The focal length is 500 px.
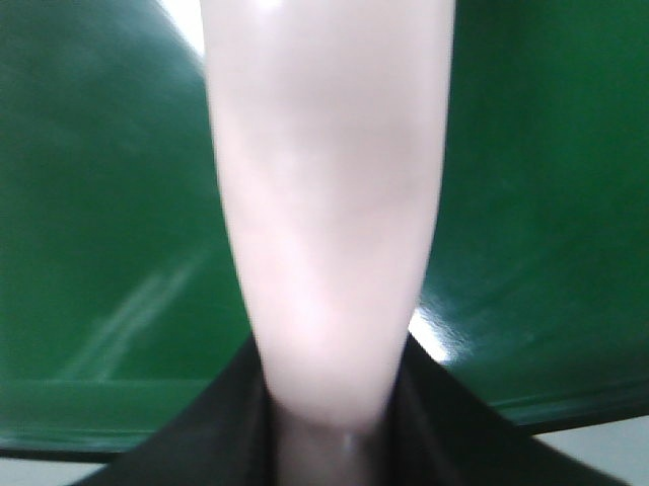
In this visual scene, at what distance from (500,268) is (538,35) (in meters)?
0.08

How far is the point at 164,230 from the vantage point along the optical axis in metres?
0.19

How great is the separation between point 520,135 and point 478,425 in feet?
0.40

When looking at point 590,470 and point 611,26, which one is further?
point 611,26

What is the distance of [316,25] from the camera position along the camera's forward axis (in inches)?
2.85

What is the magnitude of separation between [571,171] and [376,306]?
120mm

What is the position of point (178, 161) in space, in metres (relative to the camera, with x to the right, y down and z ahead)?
(-0.052, -0.023, 0.177)

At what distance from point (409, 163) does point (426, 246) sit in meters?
0.02

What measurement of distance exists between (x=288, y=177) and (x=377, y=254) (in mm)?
20

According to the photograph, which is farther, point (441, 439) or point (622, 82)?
point (622, 82)

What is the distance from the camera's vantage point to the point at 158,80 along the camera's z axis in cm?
16.8

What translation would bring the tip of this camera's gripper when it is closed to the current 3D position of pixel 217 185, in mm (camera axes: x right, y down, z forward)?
(-39, -45, 59)

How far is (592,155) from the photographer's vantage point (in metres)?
0.17

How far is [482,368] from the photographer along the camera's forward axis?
20.3 cm

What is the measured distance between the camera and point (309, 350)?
85 mm

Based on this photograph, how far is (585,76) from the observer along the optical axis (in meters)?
0.16

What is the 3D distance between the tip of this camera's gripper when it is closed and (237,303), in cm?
8.4

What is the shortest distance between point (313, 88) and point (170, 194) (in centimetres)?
11.9

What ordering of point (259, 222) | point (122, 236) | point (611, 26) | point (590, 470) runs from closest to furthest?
1. point (590, 470)
2. point (259, 222)
3. point (611, 26)
4. point (122, 236)

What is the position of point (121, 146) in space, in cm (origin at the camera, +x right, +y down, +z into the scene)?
(-7.2, -2.8, 17.6)

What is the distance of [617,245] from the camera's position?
0.18 metres

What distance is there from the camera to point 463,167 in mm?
174

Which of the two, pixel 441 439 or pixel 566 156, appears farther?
pixel 566 156

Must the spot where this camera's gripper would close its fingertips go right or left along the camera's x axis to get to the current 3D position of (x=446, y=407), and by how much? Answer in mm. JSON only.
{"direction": "right", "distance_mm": 19}

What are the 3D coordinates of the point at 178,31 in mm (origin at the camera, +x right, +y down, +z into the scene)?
(-47, -62, 161)

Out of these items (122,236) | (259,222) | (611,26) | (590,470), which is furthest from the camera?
(122,236)

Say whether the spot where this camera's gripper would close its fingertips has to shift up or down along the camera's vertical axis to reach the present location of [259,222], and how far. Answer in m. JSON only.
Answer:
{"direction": "up", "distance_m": 0.031}
